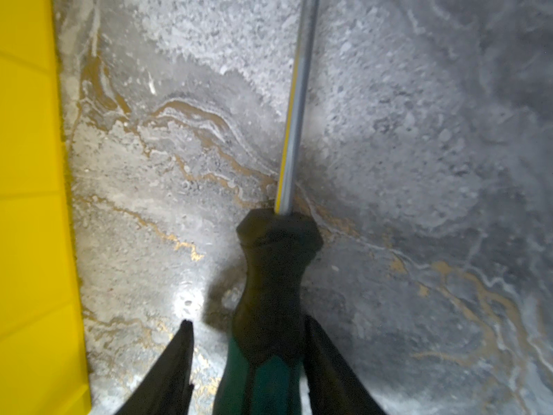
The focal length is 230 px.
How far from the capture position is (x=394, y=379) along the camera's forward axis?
101 mm

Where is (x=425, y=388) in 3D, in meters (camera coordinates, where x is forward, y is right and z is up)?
(0.101, 0.058, -0.067)

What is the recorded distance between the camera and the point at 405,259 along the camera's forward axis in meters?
0.095

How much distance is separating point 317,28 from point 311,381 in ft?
0.392

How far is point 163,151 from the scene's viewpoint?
94 mm

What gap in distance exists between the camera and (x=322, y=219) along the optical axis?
0.309ft

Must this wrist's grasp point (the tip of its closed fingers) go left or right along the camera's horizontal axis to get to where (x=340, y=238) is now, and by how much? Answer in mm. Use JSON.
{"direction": "right", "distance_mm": 36}

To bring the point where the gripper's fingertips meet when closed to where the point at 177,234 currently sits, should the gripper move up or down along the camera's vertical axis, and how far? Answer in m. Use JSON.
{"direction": "up", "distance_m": 0.037}

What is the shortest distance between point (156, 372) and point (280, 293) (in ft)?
0.137

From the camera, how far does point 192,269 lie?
9.9 centimetres

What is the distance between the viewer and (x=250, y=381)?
2.84 inches

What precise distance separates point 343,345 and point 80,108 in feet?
0.485

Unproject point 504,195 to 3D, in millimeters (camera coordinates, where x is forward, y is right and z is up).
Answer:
(90, 78, 4)

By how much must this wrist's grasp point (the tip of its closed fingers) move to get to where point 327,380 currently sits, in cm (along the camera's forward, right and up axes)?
(-2.3, 2.6, 0.1)

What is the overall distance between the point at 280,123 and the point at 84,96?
0.087 meters

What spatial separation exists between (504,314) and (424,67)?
0.290 ft

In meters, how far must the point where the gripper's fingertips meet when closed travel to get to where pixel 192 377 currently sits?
0.040

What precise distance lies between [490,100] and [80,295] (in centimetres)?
18.4

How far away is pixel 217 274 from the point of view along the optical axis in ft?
0.325

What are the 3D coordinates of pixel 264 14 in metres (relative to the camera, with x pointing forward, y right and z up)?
(0.085, -0.005, 0.068)

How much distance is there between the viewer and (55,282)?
0.301 feet

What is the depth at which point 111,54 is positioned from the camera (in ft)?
0.294
